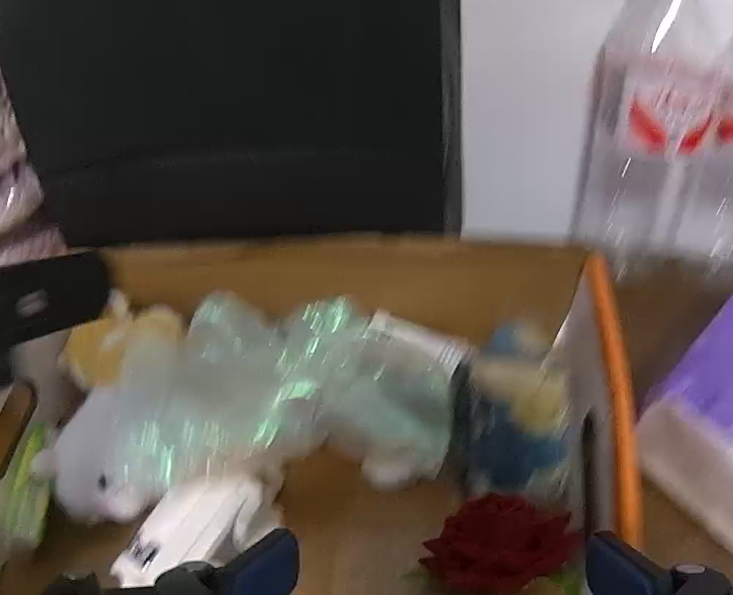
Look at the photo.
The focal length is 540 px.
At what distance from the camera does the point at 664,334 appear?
around 29.5 cm
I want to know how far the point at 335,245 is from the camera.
around 27.7 cm
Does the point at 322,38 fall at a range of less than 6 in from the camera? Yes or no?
no
